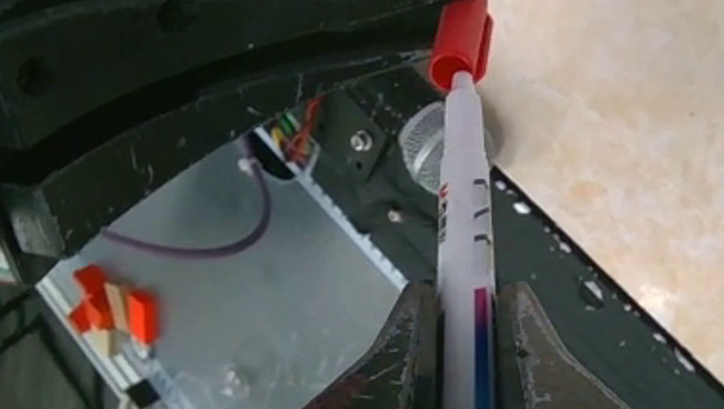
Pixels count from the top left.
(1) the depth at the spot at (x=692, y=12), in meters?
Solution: 0.364 m
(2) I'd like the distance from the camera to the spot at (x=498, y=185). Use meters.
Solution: 0.485 m
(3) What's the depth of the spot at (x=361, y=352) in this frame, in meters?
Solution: 0.627 m
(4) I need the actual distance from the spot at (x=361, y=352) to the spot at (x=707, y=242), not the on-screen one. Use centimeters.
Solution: 30.2 cm
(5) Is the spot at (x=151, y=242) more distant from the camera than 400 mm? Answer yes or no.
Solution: Yes
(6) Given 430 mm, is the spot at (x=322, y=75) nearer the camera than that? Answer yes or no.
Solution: Yes
